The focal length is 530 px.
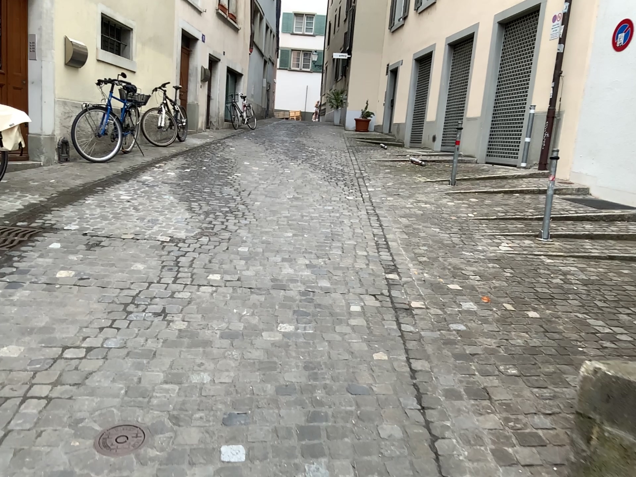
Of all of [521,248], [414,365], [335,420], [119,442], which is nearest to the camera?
[119,442]

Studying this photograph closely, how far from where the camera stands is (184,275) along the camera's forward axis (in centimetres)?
344

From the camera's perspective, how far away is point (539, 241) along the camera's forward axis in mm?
4980

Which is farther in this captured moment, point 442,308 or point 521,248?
point 521,248

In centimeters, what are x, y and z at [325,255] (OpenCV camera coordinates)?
(10, 13, 404)

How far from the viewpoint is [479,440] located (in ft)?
6.69

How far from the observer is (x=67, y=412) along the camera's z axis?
2041 mm

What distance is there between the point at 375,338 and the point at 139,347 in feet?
3.91

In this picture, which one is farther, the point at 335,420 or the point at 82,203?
the point at 82,203

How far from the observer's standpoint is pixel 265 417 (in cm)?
209

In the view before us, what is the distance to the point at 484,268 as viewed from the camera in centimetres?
407

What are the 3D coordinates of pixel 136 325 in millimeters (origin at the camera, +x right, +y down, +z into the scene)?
(-914, 450, 2744)

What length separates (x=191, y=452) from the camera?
188cm

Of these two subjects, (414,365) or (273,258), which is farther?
(273,258)

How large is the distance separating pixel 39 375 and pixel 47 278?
1.14 meters

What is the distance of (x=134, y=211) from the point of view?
4.80 metres

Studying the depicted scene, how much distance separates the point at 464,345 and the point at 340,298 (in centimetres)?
82

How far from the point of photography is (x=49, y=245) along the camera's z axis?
149 inches

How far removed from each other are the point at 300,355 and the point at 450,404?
73 cm

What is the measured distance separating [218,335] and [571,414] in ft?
5.34

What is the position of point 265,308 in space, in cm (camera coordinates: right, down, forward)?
(-27, 40, 306)

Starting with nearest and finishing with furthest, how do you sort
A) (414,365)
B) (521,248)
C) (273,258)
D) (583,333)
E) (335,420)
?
(335,420), (414,365), (583,333), (273,258), (521,248)

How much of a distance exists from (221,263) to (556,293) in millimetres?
2342
